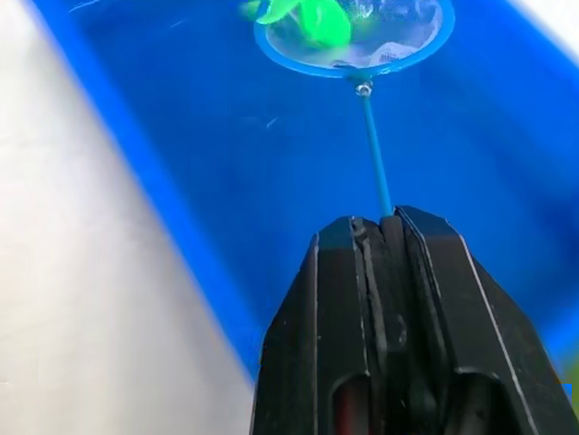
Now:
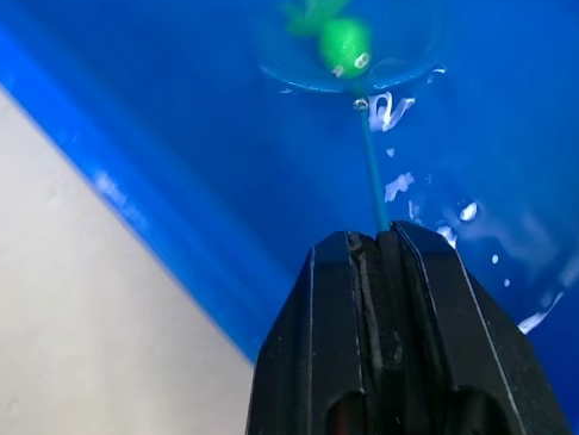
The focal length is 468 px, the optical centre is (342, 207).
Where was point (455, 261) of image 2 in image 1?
on the gripper
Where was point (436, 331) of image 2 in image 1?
on the gripper
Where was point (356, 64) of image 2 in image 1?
moved
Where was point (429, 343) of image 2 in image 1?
on the gripper
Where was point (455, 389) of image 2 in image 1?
on the gripper
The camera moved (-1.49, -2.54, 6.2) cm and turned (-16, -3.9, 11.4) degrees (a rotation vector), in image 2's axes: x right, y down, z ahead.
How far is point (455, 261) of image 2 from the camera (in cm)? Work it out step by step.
Match in image 1: it moves with the camera, so can't triangulate
Depth by eye ≈ 7.2 cm
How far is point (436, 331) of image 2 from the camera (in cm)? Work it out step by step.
Match in image 1: it moves with the camera, so can't triangulate
Depth by eye ≈ 6.1 cm
